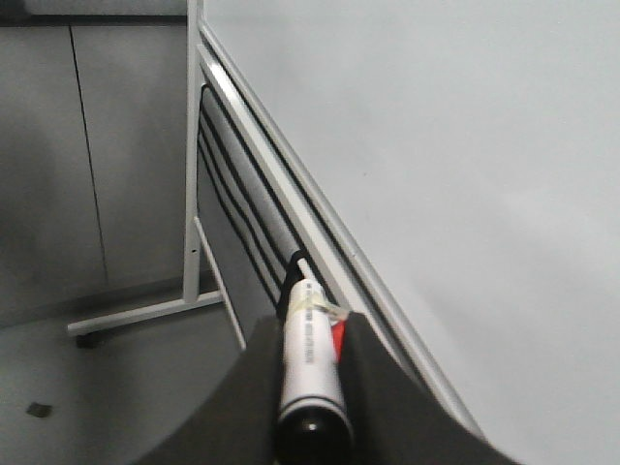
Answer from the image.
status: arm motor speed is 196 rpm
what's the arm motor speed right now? the arm motor speed is 196 rpm.
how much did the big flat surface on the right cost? i can't tell its price from a photo.
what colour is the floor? the floor is grey.
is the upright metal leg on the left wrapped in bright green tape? no, there's no green tape on it
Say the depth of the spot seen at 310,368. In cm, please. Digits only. 9.5
